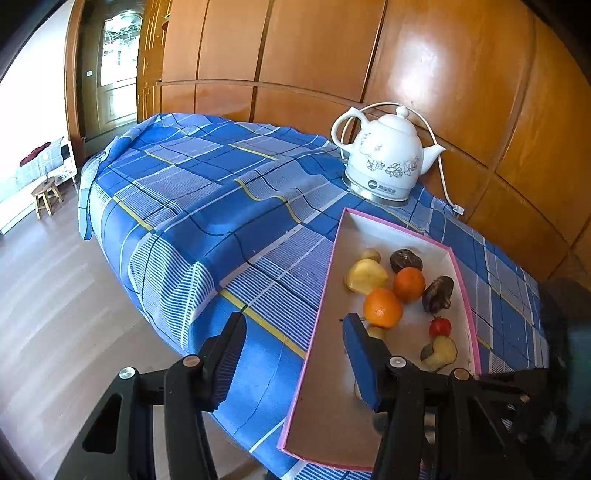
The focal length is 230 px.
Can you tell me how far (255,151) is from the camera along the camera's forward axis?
50.9 centimetres

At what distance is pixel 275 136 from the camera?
0.63m

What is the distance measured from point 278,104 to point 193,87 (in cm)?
50.7

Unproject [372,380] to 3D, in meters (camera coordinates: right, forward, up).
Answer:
(0.028, 0.066, -0.049)

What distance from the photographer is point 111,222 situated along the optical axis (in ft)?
0.92

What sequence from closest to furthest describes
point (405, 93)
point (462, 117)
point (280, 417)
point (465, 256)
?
point (280, 417) → point (465, 256) → point (462, 117) → point (405, 93)

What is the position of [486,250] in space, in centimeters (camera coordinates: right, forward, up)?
(45.1, 39.7, -1.5)

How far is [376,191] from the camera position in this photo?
41.0 centimetres

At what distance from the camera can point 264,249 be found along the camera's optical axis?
26.9cm

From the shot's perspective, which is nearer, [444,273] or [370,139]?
[444,273]

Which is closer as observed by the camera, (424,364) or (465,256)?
(424,364)

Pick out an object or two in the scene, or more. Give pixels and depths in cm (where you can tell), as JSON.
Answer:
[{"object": "pale wood floor", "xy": [54, 295]}, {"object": "oranges", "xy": [382, 307], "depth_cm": 18.8}, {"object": "white floral electric kettle", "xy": [387, 154], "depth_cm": 36.4}, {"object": "wooden wall panels", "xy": [332, 55]}, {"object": "small stool", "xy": [46, 195]}, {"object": "pink-rimmed box", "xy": [322, 316]}]

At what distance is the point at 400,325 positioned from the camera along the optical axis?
212 millimetres

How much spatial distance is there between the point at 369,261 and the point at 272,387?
6.20 inches

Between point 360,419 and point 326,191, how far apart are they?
1.163 ft

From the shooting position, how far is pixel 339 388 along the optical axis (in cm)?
15.5

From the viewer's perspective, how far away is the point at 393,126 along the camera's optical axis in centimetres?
35.6

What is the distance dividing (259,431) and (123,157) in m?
0.63
